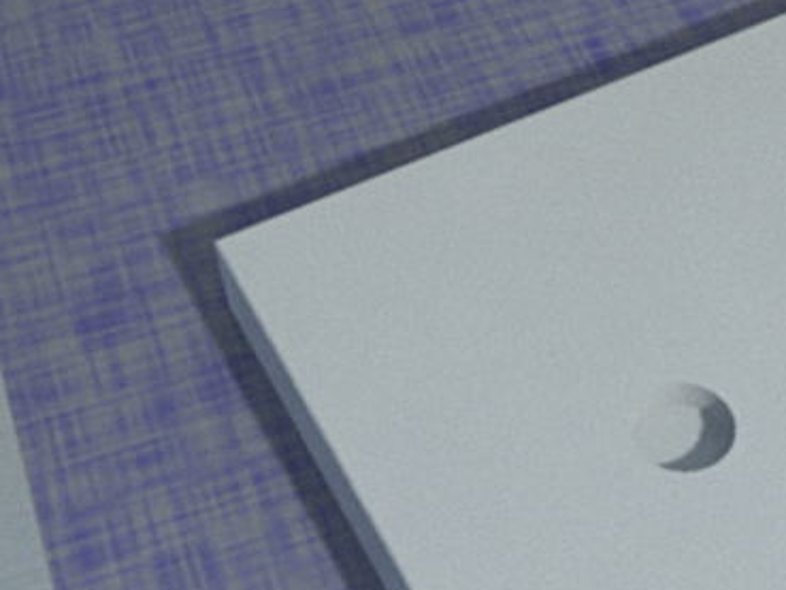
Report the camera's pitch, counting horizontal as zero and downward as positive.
around 52 deg
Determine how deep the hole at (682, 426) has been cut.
around 7 mm
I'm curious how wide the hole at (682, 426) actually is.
around 17 mm
